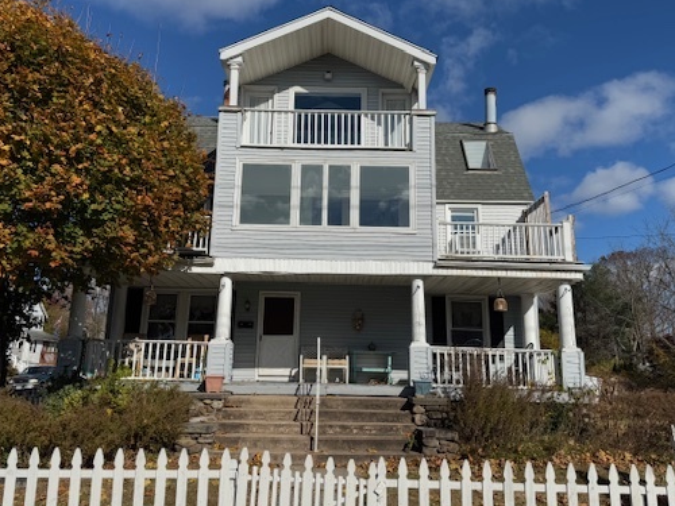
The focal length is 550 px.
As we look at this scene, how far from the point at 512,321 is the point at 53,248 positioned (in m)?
11.4

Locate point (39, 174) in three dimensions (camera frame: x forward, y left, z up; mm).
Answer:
(8689, 4781, 1260)

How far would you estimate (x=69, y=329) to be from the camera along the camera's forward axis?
1211 cm

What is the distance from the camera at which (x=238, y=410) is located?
10.7 meters

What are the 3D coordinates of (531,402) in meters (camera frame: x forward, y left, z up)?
(10.25, -3.54, -2.73)

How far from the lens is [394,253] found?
42.2 ft

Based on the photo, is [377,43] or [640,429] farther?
[377,43]

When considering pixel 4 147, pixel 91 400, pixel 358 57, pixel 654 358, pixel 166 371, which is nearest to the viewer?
pixel 4 147

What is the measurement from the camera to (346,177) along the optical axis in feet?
43.5

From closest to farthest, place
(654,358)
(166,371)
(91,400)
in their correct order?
(91,400), (166,371), (654,358)

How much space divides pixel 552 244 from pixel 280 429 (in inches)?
295

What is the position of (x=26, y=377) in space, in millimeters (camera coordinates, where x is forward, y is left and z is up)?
(25991, 14677, -5837)

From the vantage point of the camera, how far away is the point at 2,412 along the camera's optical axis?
8474mm

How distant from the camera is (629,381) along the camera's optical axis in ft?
70.2

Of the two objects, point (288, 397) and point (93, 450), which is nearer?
point (93, 450)

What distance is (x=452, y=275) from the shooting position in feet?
42.0

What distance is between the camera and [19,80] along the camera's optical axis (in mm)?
8798

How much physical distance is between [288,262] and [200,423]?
4226 millimetres

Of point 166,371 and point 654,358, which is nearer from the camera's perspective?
point 166,371

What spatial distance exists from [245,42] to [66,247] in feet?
23.9

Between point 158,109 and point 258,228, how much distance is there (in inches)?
137

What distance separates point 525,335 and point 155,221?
390 inches

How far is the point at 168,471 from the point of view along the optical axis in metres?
4.81
